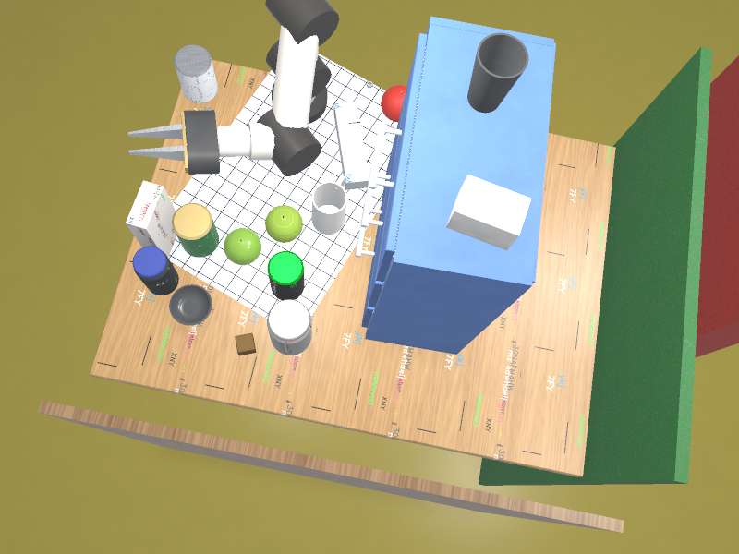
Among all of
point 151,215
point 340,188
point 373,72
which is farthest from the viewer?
point 373,72

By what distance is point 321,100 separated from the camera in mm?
1476

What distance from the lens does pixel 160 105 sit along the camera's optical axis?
2.429 metres

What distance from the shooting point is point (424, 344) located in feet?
4.393

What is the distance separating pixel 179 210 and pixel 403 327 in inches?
18.45

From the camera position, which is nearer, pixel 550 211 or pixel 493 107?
pixel 493 107

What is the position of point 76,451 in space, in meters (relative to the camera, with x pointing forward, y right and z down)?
(2.082, -0.873, 0.518)

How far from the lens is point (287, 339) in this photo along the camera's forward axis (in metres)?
1.218

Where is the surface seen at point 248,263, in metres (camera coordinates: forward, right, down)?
(1.362, -0.237, -0.026)

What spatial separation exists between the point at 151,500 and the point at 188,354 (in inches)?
36.80

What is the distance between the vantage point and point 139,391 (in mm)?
2146

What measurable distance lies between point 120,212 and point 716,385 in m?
2.042

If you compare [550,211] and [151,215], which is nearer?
[151,215]

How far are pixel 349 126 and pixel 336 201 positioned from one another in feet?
0.562

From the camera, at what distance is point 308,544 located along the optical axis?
2.059m

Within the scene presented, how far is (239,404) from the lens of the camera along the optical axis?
4.318 ft

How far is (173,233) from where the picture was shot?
4.498 ft
